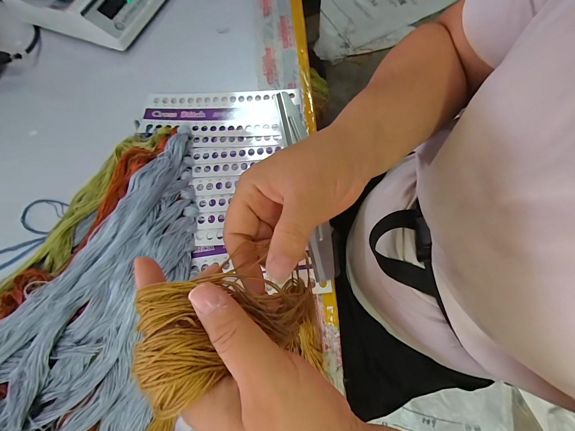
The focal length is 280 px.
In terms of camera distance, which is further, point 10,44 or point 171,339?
point 10,44

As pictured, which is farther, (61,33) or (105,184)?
(61,33)

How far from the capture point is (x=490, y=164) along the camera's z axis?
20.6cm

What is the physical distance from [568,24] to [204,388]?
11.17 inches

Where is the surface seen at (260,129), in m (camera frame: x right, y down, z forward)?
(-0.041, -0.131, 0.429)

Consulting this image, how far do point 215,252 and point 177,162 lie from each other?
0.135 m

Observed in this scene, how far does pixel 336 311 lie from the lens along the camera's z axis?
341mm

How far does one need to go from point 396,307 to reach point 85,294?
1.184ft

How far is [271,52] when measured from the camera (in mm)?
486

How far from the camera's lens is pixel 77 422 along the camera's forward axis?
29.1 cm

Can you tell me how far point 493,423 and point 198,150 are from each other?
1026 mm

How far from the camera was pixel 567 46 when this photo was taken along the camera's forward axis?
0.165 metres

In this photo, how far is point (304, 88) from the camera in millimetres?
454

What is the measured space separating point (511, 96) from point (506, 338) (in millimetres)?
167

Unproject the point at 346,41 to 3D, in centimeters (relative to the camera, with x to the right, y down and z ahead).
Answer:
(26.5, -78.1, 126.2)

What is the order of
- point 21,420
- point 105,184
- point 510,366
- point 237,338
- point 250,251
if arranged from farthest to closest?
1. point 105,184
2. point 21,420
3. point 510,366
4. point 250,251
5. point 237,338

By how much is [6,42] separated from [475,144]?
790mm

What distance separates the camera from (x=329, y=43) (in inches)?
49.56

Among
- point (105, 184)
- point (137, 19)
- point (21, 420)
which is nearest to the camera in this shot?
point (21, 420)

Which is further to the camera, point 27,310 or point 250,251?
point 27,310

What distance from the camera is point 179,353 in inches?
5.12

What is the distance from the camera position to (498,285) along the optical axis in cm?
19.0

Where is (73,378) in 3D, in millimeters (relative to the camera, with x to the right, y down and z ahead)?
(-232, 177, 307)
